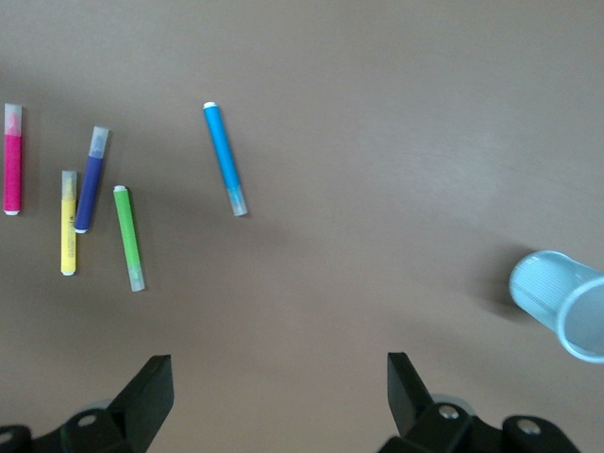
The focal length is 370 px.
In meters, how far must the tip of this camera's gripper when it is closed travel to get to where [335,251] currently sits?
0.289

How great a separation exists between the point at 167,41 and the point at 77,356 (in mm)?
423

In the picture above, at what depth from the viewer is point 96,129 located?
0.420m

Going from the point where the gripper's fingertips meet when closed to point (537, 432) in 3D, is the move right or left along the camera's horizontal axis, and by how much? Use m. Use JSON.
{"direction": "right", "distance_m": 0.070}

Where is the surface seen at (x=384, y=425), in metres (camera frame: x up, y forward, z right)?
(-0.268, 0.493, 0.109)

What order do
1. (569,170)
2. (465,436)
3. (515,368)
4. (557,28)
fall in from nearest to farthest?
(465,436) < (557,28) < (569,170) < (515,368)

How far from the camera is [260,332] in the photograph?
1.552 feet

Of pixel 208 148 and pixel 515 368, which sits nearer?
pixel 208 148

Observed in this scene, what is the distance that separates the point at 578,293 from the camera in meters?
0.344

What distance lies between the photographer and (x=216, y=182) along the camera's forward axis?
43.6 centimetres

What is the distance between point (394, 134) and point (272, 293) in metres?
0.242

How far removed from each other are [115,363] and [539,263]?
0.552m

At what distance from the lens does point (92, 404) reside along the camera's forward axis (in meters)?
0.507

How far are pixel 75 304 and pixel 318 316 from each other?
0.319 metres

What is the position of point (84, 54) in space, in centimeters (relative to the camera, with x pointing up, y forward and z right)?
(19.8, 41.2, -25.1)

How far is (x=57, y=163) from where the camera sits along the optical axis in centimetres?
43.9

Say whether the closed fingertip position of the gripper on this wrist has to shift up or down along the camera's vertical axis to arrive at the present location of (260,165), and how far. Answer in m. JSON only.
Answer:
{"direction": "up", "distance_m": 0.133}

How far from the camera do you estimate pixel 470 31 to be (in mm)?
390

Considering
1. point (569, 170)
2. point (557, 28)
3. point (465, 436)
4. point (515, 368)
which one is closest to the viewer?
point (465, 436)

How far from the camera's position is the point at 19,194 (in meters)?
0.444

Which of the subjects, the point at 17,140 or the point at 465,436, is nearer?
the point at 465,436

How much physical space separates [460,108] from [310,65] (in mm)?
173

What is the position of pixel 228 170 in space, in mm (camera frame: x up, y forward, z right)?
(67, 422, -87)

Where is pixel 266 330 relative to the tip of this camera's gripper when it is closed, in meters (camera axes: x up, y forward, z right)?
(-0.073, 0.308, -0.038)

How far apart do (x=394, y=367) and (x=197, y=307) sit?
1.236 ft

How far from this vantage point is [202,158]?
0.431 meters

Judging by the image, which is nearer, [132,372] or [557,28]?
[557,28]
